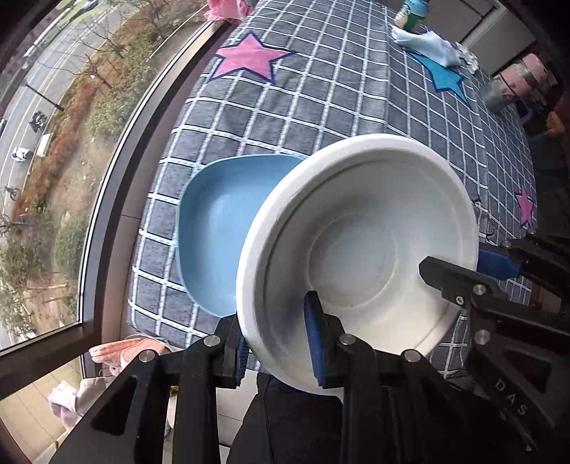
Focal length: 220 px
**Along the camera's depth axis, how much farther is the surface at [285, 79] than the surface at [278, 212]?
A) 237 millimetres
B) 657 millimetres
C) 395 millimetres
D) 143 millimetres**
D

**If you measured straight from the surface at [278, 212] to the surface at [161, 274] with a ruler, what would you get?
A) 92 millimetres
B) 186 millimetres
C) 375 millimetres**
B

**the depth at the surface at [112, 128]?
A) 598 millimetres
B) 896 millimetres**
A

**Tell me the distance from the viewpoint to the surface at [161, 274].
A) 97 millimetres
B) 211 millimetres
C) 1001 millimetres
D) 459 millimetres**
B

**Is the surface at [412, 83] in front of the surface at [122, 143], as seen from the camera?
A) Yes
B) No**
A

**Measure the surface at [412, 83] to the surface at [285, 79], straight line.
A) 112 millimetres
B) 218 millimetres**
B

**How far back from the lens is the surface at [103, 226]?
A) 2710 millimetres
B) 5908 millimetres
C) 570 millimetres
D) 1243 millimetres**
C

